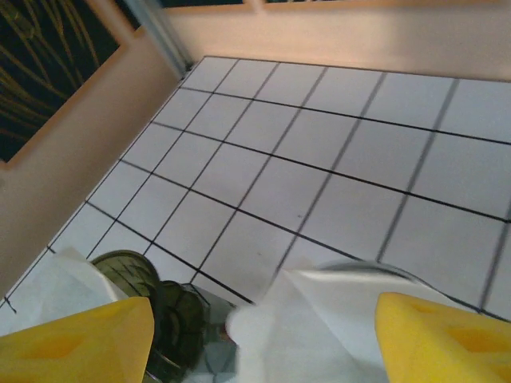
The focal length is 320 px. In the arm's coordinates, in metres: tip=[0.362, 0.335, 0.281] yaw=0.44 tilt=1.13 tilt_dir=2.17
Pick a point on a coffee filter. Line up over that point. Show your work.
Coffee filter: pixel (319, 319)
Spot straight below the gripper: (327, 364)
Offset right in the image ≈ 0.003 m
Offset up in the image ≈ 0.018 m
Image right, in the arm's axes = (cos(yaw), sin(yaw)) = (cos(0.44), sin(0.44)) = (0.905, 0.426)
Image up, in the arm's axes = (-sin(yaw), cos(yaw)) = (-0.426, 0.905)
Move = offset right × image right + offset up × image up = 0.003 × (0.905, 0.426) + 0.018 × (-0.426, 0.905) = (-0.005, 0.018) m
Target = tip + move = (0.362, 0.335) + (-0.005, 0.018) = (0.357, 0.353) m
Distance to move = √((-0.005)² + 0.018²) = 0.019 m
Lined up before moving (within 0.02 m)? 0.019 < 0.02, so yes
